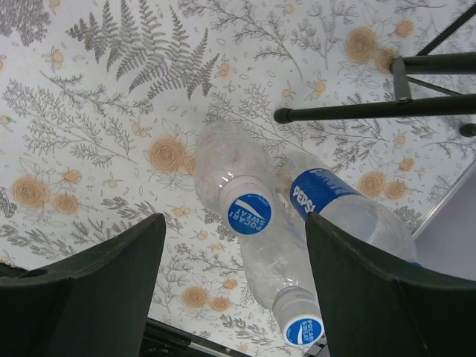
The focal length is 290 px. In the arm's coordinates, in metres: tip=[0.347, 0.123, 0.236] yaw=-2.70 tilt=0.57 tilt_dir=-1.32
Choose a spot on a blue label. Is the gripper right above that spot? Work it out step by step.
Blue label: pixel (250, 211)
Going straight down, the gripper lands at: (233, 210)
Gap right in the picture ≈ 0.009 m
Gap up in the picture ≈ -0.001 m
Picture right, in the arm's axes = (cos(yaw), sin(yaw)) = (cos(-2.70), sin(-2.70)) = (-0.904, -0.427)
Picture up, in the arm's axes = (-sin(yaw), cos(yaw)) = (0.427, -0.904)
Move = gap right · picture right + gap up · picture up = 0.009 · (-0.904, -0.427) + (-0.001) · (0.427, -0.904) = (-0.009, -0.003) m
New position = tip + move = (0.347, 0.123) + (-0.009, -0.003) = (0.338, 0.120) m
Distance to move = √((-0.009)² + (-0.003)²) = 0.009 m
Lined up (within 0.02 m)? 0.009 < 0.02, so yes
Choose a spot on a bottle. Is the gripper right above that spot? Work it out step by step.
Bottle: pixel (308, 184)
Going straight down, the gripper lands at: (233, 210)
Gap right in the picture ≈ 0.087 m
Gap up in the picture ≈ -0.029 m, ignoring height (the point only appears above the landing spot because of the viewpoint)
Picture right, in the arm's axes = (cos(yaw), sin(yaw)) = (cos(-2.70), sin(-2.70)) = (-0.904, -0.427)
Picture up, in the arm's axes = (-sin(yaw), cos(yaw)) = (0.427, -0.904)
Move = gap right · picture right + gap up · picture up = 0.087 · (-0.904, -0.427) + (-0.029) · (0.427, -0.904) = (-0.091, -0.011) m
New position = tip + move = (0.347, 0.123) + (-0.091, -0.011) = (0.256, 0.112) m
Distance to move = √((-0.091)² + (-0.011)²) = 0.092 m
Lined up (within 0.02 m)? 0.092 ≥ 0.02, so no
